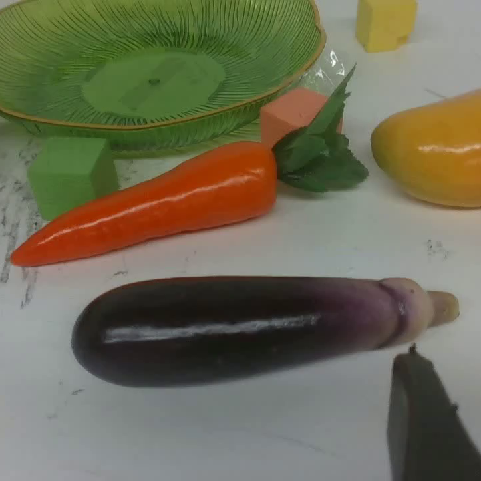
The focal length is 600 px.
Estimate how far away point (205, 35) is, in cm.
49.1
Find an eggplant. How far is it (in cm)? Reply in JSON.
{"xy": [236, 331], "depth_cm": 23.7}
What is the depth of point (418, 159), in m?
0.311
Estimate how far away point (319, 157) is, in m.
0.323
